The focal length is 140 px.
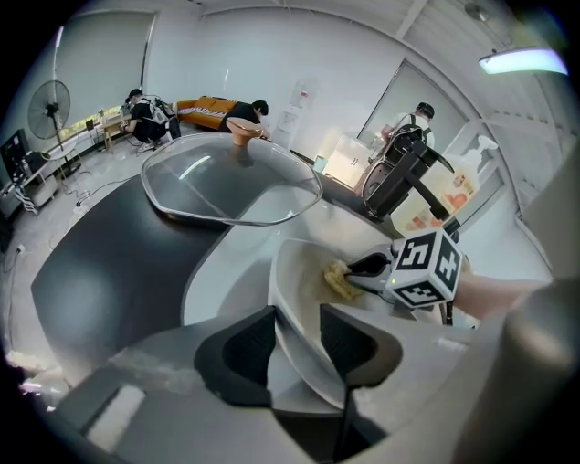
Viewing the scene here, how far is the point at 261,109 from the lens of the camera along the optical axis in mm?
1379

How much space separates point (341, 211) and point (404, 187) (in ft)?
0.548

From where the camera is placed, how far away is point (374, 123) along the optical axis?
1623 millimetres

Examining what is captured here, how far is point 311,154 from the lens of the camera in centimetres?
221.5

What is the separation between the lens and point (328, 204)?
0.206m

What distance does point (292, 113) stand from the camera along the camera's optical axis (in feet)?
5.556

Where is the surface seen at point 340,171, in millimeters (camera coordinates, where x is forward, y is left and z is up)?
(1904, -751, 915)

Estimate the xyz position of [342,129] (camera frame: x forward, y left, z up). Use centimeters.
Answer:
(178.7, -82.2, 161.2)

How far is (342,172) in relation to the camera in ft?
6.251

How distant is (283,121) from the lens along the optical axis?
1.805 meters

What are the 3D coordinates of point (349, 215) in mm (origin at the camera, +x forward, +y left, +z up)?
(211, -96, 28)

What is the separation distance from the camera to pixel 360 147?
1587 mm

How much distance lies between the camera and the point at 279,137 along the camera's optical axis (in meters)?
1.997
